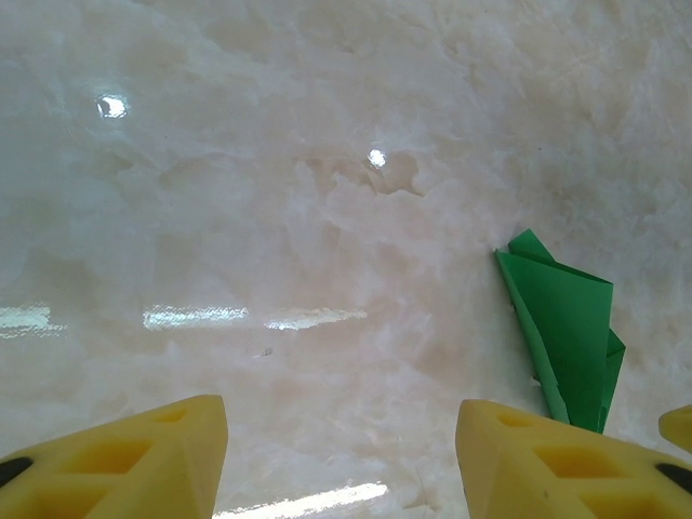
- How far does the paper plane sit to either side of the jaws? Give it in mm.
= 139 to the right
- Along the approach direction, how far must the gripper still advance to reach the paper plane? Give it in mm.
= 155
